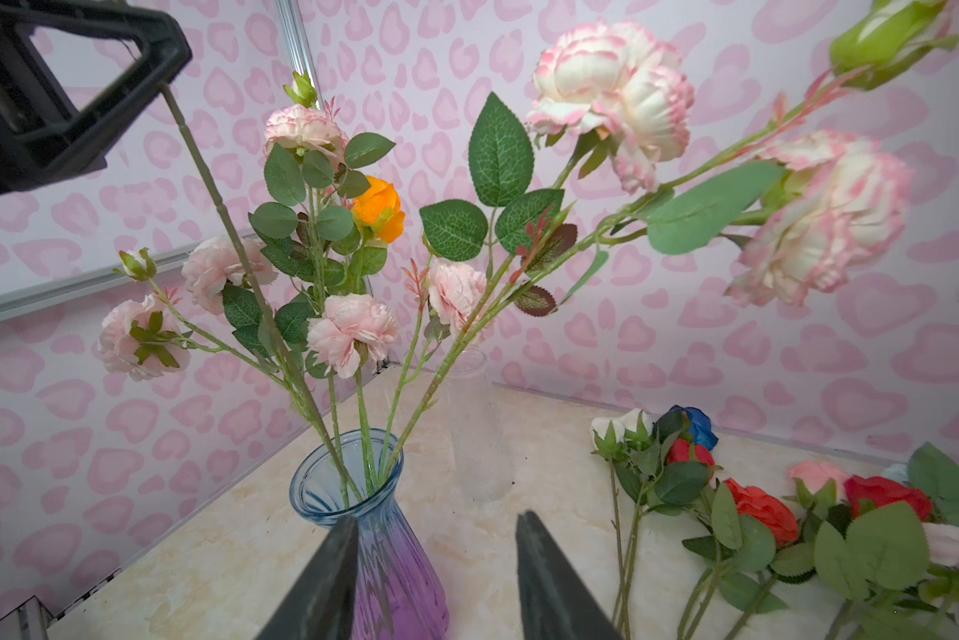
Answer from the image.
Suppose the planner mirrors the frame horizontally. Which side, right or left, holds the pale pink flower at (x=837, y=229)?
left

Assuming they are the same real size, which would fill less of this camera's frame, the vase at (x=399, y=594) or the pale pink flower at (x=837, y=229)?
the vase

With a horizontal ruler's zero at the left edge of the photo, which has the smaller reading, the pale pink flower at (x=837, y=229) or the vase?
the vase

Scanning this photo from top to bottom, which of the pale pink flower at (x=837, y=229) or the vase do you reach last?
the vase

